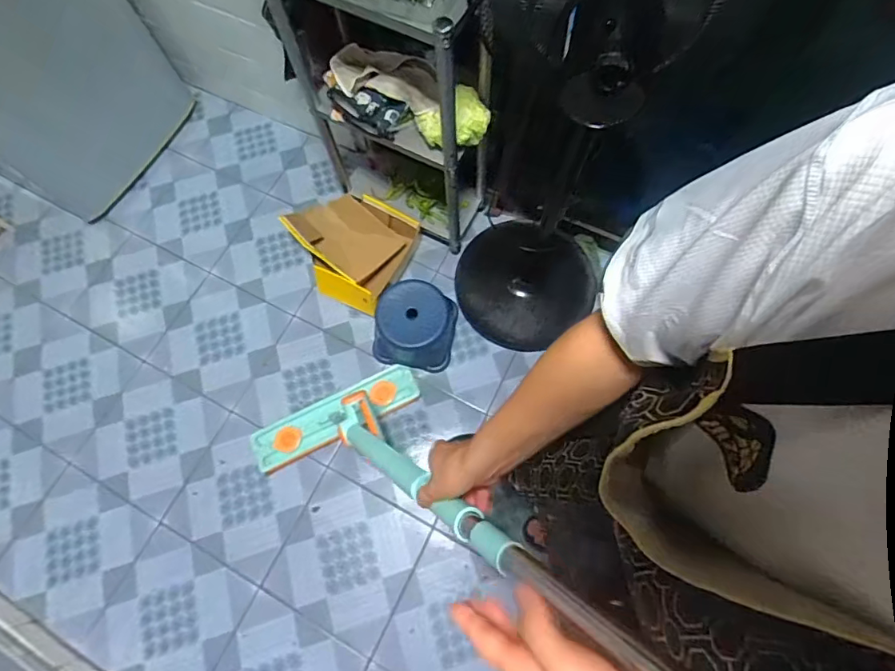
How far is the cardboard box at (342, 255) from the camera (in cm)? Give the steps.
Edge pixels: (281, 216), (400, 275)
Real span ≈ 36.6 cm
Apparent span = √((400 - 281)² + (275 - 216)²) = 133 px
Focal length ≈ 520 px
Distance = focal length · real span / apparent span = 520 · 36.6 / 133 = 143.1 cm
